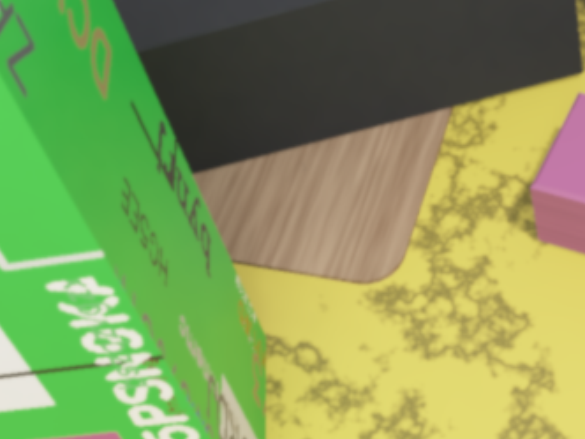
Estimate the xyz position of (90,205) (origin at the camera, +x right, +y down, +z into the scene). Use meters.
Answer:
(-0.039, -0.003, 0.253)

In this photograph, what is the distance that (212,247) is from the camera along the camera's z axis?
34.7cm

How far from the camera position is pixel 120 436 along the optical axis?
317mm

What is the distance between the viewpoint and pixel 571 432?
36.1cm

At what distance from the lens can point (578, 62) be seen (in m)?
0.42

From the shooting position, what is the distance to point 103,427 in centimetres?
31.3

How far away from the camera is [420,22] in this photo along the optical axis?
400mm

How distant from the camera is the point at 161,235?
0.30 m

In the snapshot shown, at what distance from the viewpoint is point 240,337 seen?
36.5 cm

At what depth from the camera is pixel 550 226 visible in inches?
15.27
